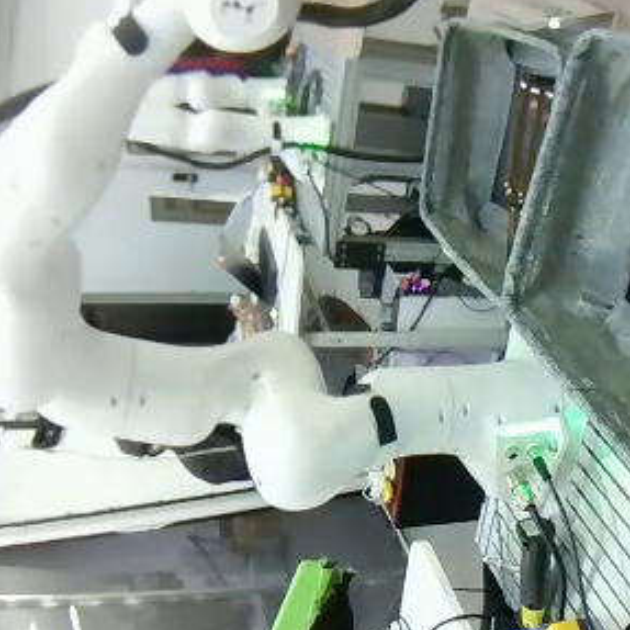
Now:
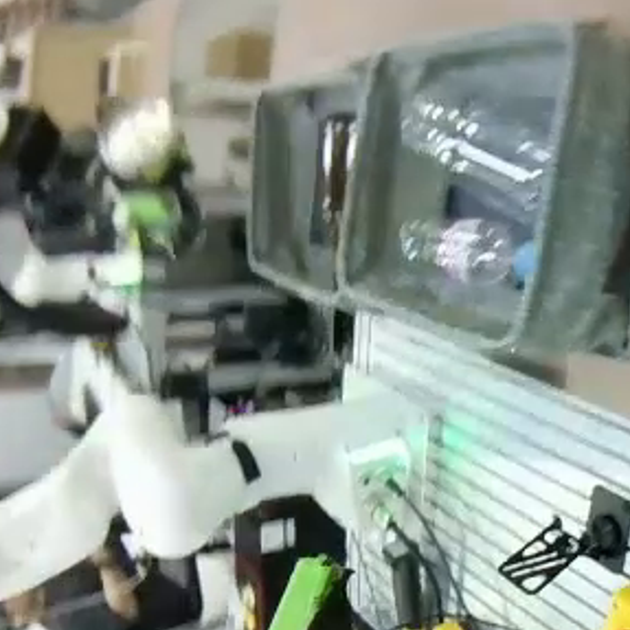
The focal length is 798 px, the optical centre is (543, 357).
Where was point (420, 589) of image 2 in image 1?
[547, 572]
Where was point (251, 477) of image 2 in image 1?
[386, 439]
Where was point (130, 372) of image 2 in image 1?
[307, 229]
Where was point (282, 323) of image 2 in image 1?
hidden
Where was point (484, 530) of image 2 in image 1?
[624, 542]
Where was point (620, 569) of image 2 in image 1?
out of view
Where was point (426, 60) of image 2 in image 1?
out of view
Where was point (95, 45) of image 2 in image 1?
out of view
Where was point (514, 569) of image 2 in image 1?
out of view
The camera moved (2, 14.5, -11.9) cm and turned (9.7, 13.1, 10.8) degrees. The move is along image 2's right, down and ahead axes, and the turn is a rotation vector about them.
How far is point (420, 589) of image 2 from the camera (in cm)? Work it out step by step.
Match in image 1: (547, 572)
Lens distortion: too large to triangulate
Depth ≈ 105.6 cm
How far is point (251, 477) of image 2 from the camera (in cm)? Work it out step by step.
Match in image 1: (386, 439)
Lens distortion: too large to triangulate
Depth ≈ 95.9 cm
